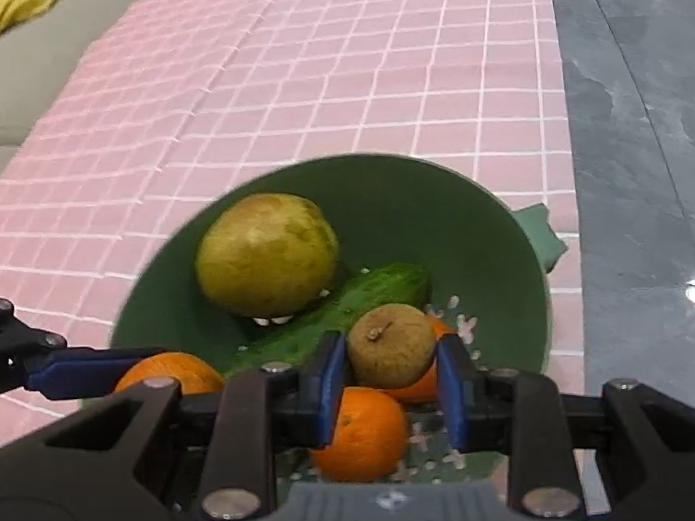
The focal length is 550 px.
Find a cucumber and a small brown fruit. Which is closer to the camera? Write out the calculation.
Cucumber: pixel (293, 343), depth ~ 24.8 cm
Small brown fruit: pixel (394, 339), depth ~ 13.9 cm
Depths: 13.9 < 24.8
Closer: small brown fruit
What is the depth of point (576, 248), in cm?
31.0
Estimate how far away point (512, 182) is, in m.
0.356
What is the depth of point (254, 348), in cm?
24.6
